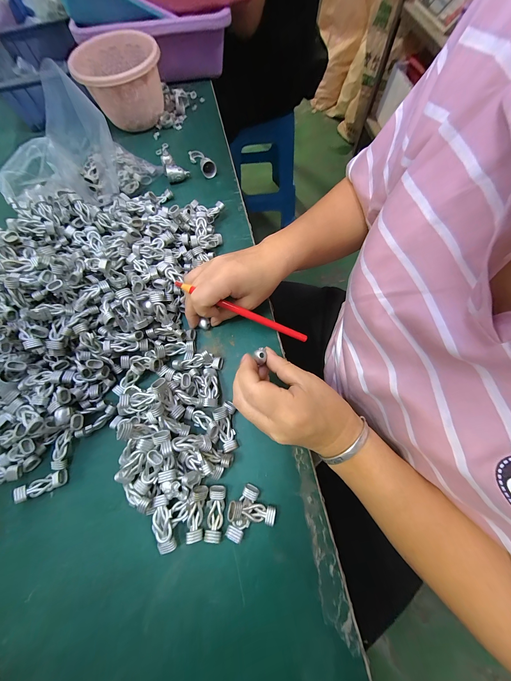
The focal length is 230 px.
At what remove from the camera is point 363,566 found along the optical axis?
13.71 inches

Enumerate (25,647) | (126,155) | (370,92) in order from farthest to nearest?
(370,92)
(126,155)
(25,647)

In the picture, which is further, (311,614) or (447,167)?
(311,614)

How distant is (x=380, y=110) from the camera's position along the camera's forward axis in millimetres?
1124

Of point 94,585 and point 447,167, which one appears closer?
point 447,167

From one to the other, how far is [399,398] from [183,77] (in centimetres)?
73.8

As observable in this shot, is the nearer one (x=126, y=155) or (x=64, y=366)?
(x=64, y=366)

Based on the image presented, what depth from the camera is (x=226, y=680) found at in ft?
0.604

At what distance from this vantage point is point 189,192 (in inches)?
15.05

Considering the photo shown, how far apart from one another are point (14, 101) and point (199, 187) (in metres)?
0.409

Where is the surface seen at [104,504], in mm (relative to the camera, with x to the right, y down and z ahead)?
(-150, 163, 224)

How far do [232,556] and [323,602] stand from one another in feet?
0.279

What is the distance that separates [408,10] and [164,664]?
173.8 cm

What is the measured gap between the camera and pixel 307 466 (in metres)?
0.230

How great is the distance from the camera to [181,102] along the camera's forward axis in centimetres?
44.6

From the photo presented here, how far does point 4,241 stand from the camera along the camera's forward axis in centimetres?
26.6

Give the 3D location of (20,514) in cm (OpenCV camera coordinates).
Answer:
(-23.0, 17.1, 22.1)

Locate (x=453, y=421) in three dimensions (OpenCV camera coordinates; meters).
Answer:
(0.142, 0.058, 0.162)

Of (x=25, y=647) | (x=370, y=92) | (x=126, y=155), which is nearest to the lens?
(x=25, y=647)

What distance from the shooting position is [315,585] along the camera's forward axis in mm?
199

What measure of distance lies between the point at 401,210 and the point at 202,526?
0.331m

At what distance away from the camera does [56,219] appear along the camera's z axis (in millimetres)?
298

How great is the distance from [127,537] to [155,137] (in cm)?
62.4
